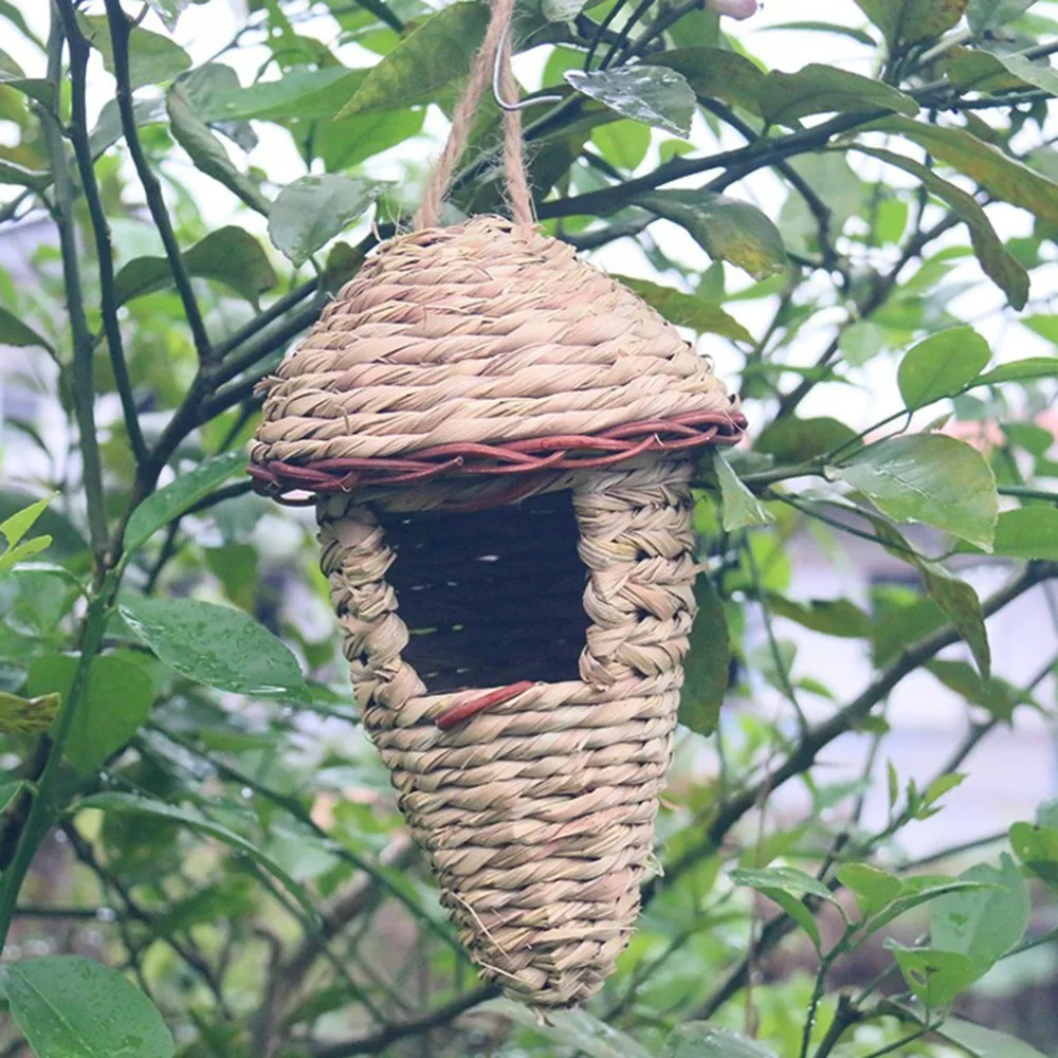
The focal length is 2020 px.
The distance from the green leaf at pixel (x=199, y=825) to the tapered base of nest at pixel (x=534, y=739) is 12.9cm.
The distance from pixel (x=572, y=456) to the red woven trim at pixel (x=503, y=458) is 2.2cm.
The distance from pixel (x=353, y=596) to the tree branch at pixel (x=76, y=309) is 16.7cm.
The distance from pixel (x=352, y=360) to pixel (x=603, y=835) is 15.8cm.
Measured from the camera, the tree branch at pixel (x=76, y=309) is 70.3cm away.
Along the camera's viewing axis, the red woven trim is 56.9cm out.
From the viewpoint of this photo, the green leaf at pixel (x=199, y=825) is 65.2cm away.
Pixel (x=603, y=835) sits 59.8cm from the camera.
